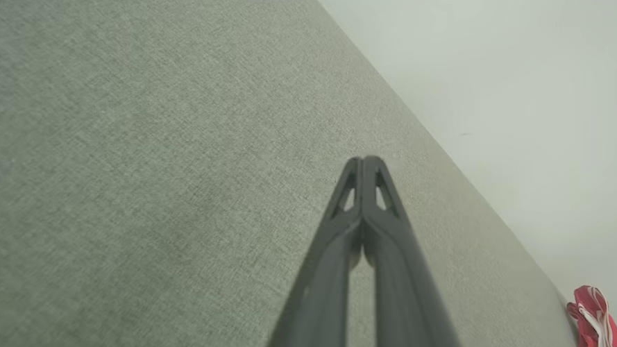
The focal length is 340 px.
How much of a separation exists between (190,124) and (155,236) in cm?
7.0

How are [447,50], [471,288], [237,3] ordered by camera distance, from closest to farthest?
[237,3]
[471,288]
[447,50]

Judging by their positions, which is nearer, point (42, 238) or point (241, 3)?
point (42, 238)

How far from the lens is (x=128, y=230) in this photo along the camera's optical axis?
0.164 m

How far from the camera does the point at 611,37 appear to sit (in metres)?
0.460

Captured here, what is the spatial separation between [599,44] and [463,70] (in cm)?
22.2

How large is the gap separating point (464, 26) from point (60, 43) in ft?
1.771

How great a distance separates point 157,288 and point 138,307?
0.035 ft

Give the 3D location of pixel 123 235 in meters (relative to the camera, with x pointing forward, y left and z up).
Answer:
(0.162, 0.081, -0.027)

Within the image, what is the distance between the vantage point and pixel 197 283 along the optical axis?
0.568ft

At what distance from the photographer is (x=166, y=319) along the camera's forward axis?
0.159 meters

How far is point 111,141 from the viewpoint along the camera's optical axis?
17.6cm

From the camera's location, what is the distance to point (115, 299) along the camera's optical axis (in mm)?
151

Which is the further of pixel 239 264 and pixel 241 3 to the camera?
pixel 241 3

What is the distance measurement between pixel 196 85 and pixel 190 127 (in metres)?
0.036

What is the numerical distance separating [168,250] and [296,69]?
21.7cm

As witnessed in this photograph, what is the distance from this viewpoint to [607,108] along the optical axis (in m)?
0.519

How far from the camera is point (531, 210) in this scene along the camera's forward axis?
67.1cm

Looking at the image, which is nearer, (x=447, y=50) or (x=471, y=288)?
(x=471, y=288)

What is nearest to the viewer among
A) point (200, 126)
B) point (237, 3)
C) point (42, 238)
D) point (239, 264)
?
point (42, 238)

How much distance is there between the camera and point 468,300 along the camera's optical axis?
342 millimetres

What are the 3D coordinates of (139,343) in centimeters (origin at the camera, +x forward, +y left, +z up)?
(14.9, 6.8, -7.0)

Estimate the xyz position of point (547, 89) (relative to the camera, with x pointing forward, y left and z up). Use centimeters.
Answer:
(53.2, -42.3, 15.0)
